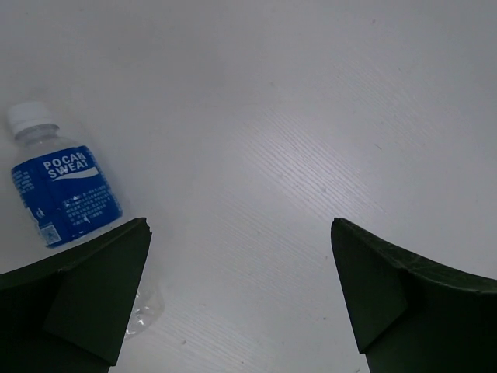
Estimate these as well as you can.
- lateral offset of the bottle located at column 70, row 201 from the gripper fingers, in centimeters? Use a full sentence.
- The sideways correction needed to align the end effector with the bottle located at column 70, row 201 is 13 centimeters to the left.
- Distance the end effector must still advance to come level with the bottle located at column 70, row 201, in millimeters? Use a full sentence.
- Along the tool axis, the bottle located at column 70, row 201 sits beyond the tool tip by 57 millimeters.
